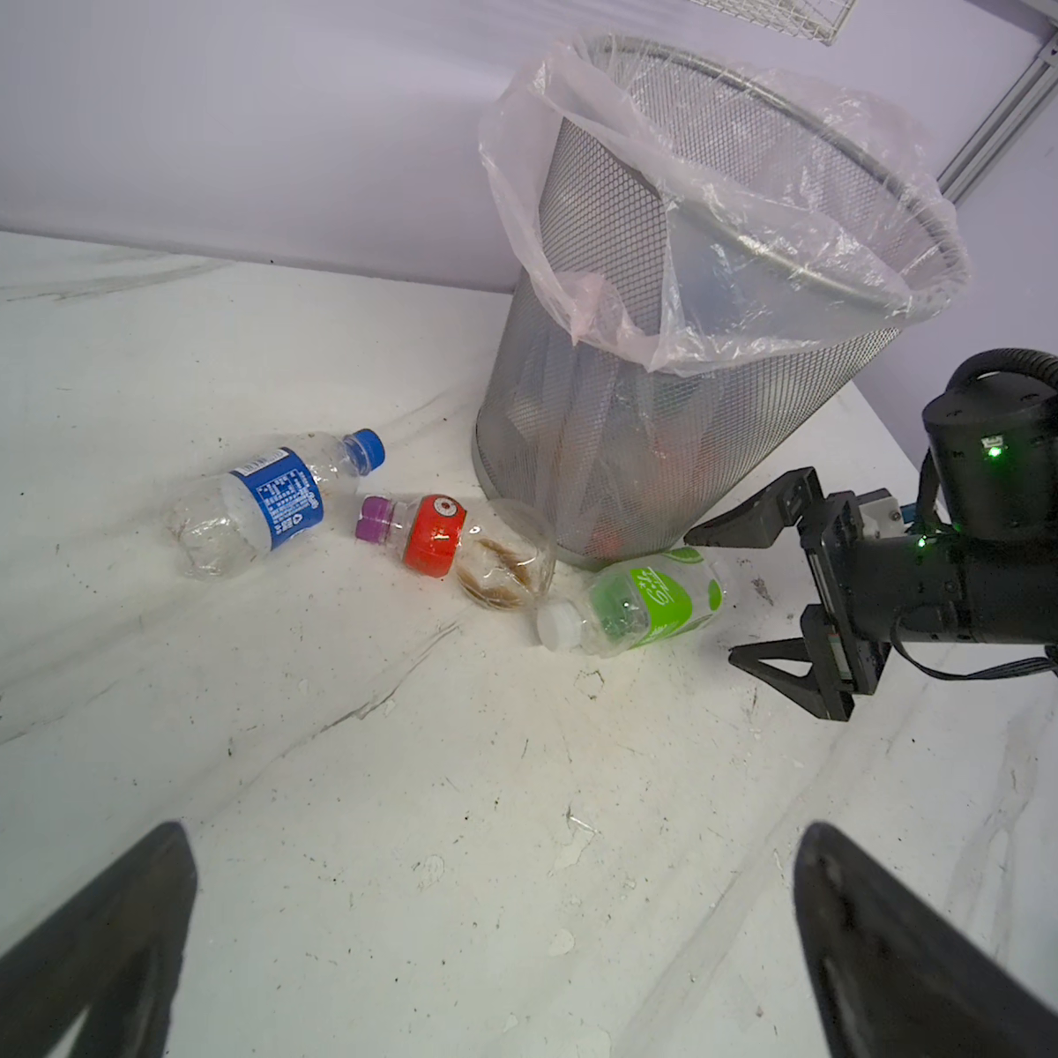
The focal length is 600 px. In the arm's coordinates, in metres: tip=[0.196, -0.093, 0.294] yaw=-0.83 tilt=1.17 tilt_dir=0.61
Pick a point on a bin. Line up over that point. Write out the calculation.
Bin: pixel (584, 441)
Where the gripper would land: (330, 986)
Offset right in the image: about 0.112 m
Offset up in the image: about 0.273 m
Image right, in the arm's axes = (cos(yaw), sin(yaw)) = (cos(-0.83), sin(-0.83)) = (0.675, -0.738)
Image up, in the arm's axes = (-sin(yaw), cos(yaw)) = (0.738, 0.675)
Move = offset right * image right + offset up * image up = 0.112 * (0.675, -0.738) + 0.273 * (0.738, 0.675) = (0.277, 0.102) m
New position = tip + move = (0.196, -0.093) + (0.277, 0.102) = (0.473, 0.009) m
Distance to move = sqrt(0.277^2 + 0.102^2) = 0.295 m
Already lined up (within 0.02 m)? 0.295 >= 0.02, so no
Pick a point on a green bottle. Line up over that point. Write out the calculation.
Green bottle: pixel (655, 600)
Where the gripper would land: (330, 986)
Offset right in the image: about 0.188 m
Offset up in the image: about 0.207 m
Image right, in the arm's axes = (cos(yaw), sin(yaw)) = (cos(-0.83), sin(-0.83)) = (0.675, -0.738)
Image up, in the arm's axes = (-sin(yaw), cos(yaw)) = (0.738, 0.675)
Move = offset right * image right + offset up * image up = 0.188 * (0.675, -0.738) + 0.207 * (0.738, 0.675) = (0.280, 0.001) m
New position = tip + move = (0.196, -0.093) + (0.280, 0.001) = (0.476, -0.092) m
Distance to move = sqrt(0.280^2 + 0.001^2) = 0.280 m
Already lined up (within 0.02 m)? 0.280 >= 0.02, so no
